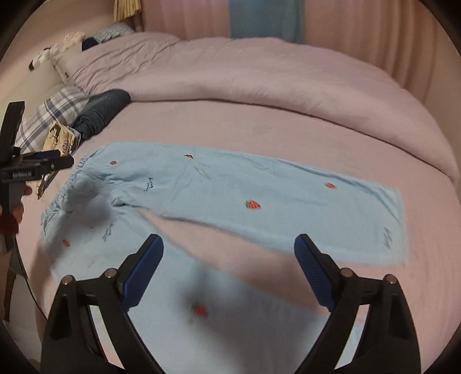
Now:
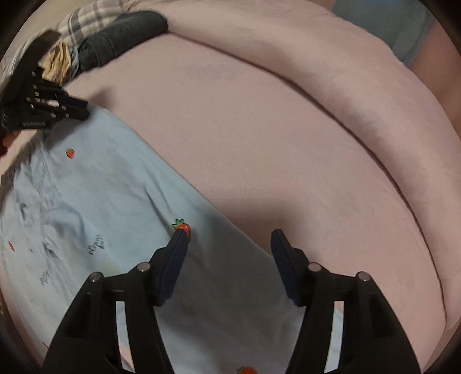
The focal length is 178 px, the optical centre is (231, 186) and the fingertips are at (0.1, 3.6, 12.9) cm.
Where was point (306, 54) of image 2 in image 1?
[214, 79]
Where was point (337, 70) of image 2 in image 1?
[232, 79]
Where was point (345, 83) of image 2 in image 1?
[238, 82]
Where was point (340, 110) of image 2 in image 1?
[242, 97]
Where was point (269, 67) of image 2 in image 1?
[200, 97]
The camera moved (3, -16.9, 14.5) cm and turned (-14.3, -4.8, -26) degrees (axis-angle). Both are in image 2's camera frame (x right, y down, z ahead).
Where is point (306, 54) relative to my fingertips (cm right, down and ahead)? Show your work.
Match in image 1: (214, 79)
Lens distortion: too large to triangulate
Estimated depth ~ 18.8 cm
Right of the camera ~ 11.0 cm
Down from the camera ~ -19.2 cm
From the fingertips = (right, down, depth) - fingertips = (11.0, -19.2, 18.8) - (0.1, 3.6, 12.9) = (10.9, -22.8, 5.9) cm
Between the fingers? no
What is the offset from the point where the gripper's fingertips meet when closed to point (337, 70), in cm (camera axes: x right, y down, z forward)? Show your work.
Match in image 1: (232, 79)
Lens distortion: too large to triangulate
Estimated depth ~ 17.6 cm
Right of the camera ~ 14.9 cm
Down from the camera ~ -16.3 cm
From the fingertips = (right, down, depth) - fingertips = (14.9, -16.3, 17.6) - (0.1, 3.6, 12.9) = (14.8, -19.9, 4.7) cm
Between the fingers? no
